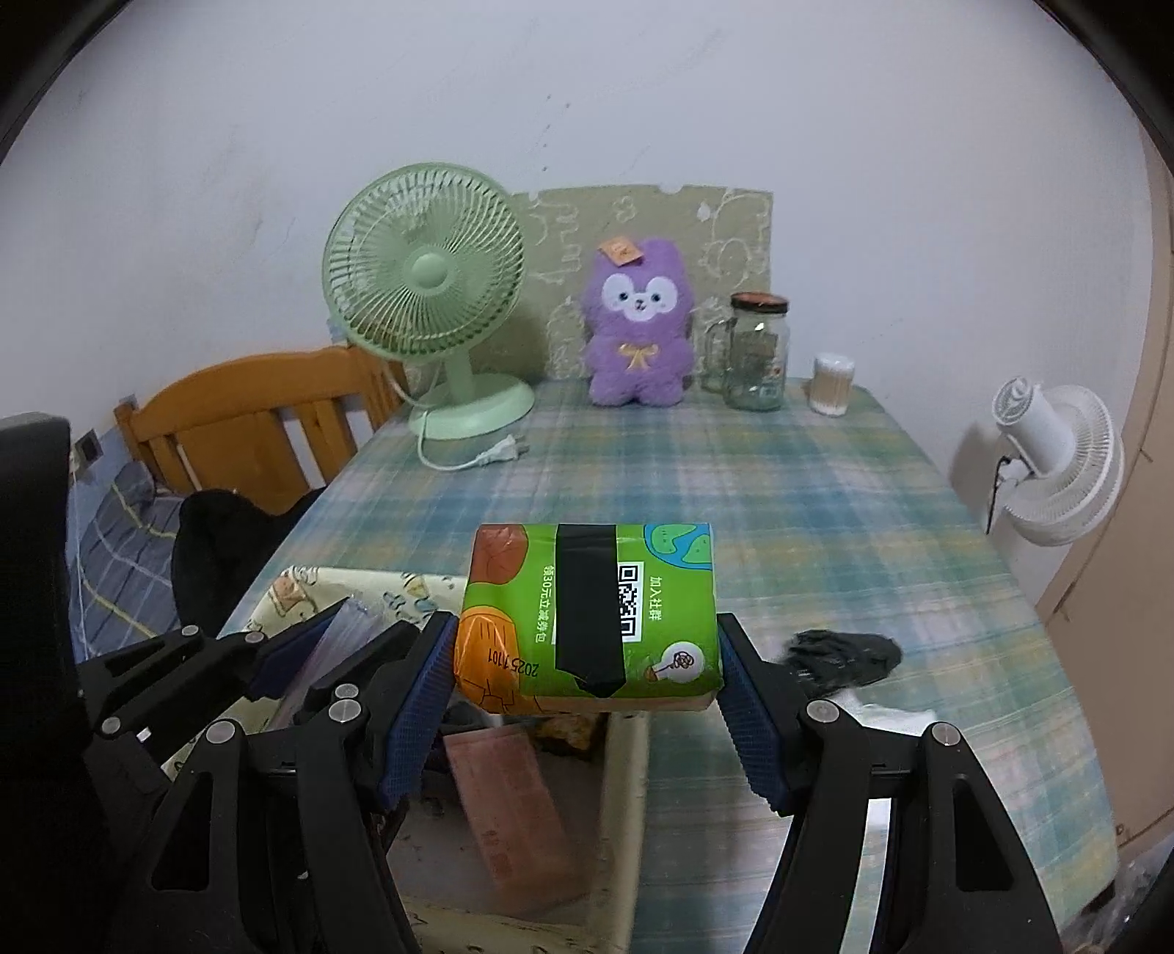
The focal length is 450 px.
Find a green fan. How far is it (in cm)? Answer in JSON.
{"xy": [422, 263], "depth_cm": 36.9}
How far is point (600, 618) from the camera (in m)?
0.114
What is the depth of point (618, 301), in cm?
51.1
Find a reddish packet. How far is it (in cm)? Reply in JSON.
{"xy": [511, 813], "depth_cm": 16.5}
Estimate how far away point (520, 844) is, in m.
0.156
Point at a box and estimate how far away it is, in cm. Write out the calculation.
Location: (577, 617)
Endpoints: (460, 619), (715, 618)
Size in the image = √((715 - 460)² + (619 - 618)²) = 255 px
Actual size ≈ 6.7 cm
Distance from the camera = focal length × actual size / size in the image = 450 × 6.7 / 255 = 11.8 cm
